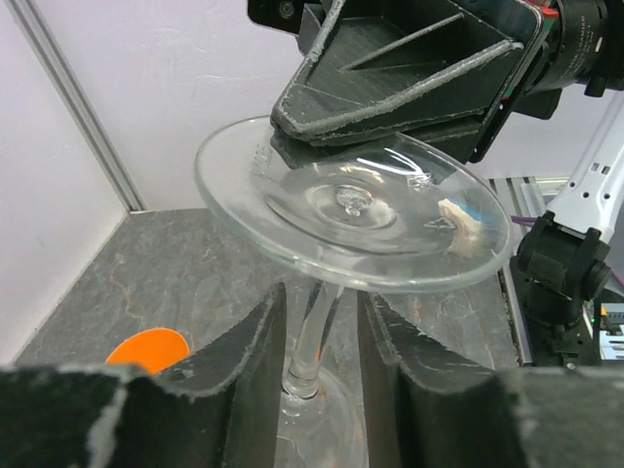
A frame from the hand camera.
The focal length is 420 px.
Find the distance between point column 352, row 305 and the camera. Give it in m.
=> ~0.598 meters
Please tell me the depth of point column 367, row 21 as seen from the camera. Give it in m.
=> ~0.148 meters
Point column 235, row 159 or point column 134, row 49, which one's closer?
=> point column 235, row 159
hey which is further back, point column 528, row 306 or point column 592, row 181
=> point column 528, row 306
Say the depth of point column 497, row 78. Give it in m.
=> ~0.130 meters
